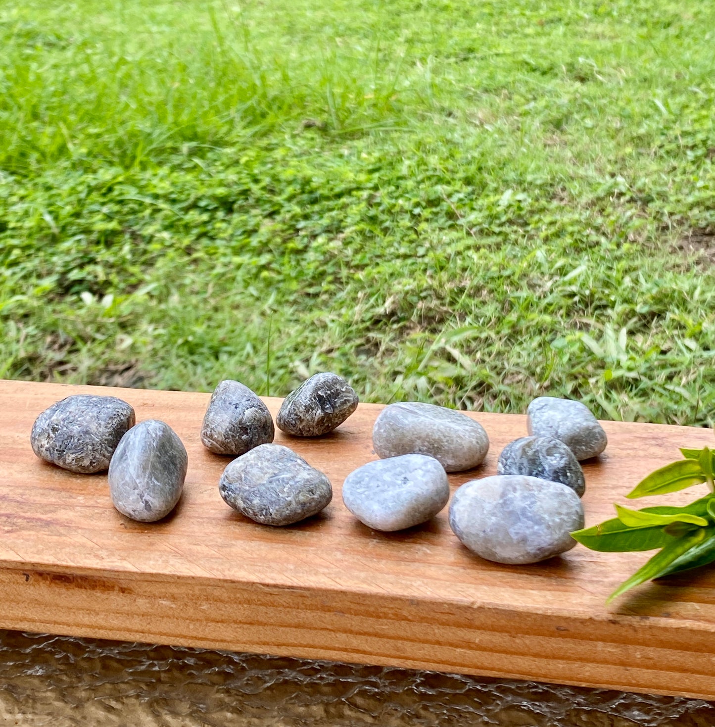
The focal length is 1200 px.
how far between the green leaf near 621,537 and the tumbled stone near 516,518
31mm.
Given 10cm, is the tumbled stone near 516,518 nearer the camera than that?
No.
